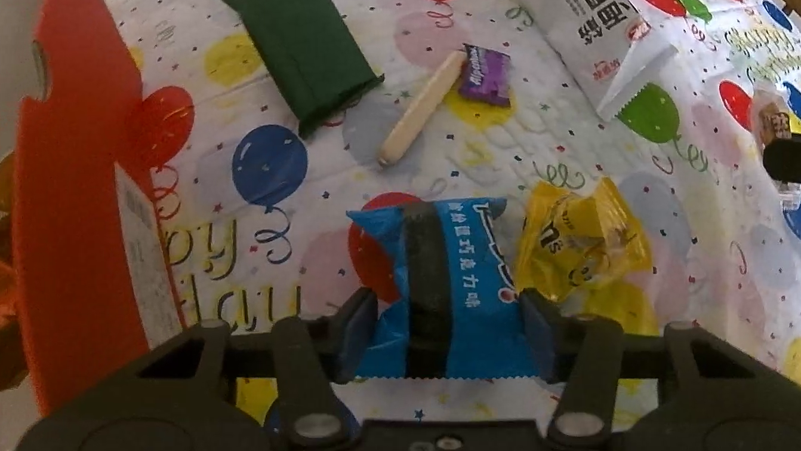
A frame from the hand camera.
- If both were identical tools, which would look smaller to this wrist camera, the blue snack packet at (454, 322) or the purple candy at (484, 82)?
= the purple candy
- For which would a laser rangefinder at the camera measure a longer light flight time: the purple candy at (484, 82) or the blue snack packet at (454, 322)?
= the purple candy
